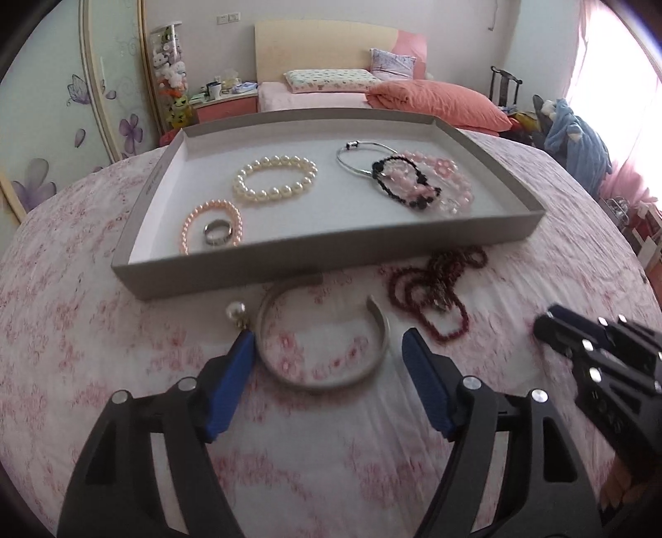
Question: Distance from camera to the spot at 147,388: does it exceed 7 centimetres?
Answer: yes

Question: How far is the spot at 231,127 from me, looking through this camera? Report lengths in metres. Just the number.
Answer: 0.239

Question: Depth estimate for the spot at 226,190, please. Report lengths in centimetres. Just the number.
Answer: 19.6

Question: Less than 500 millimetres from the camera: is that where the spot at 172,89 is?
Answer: no

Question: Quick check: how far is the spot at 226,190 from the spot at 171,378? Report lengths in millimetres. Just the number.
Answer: 155

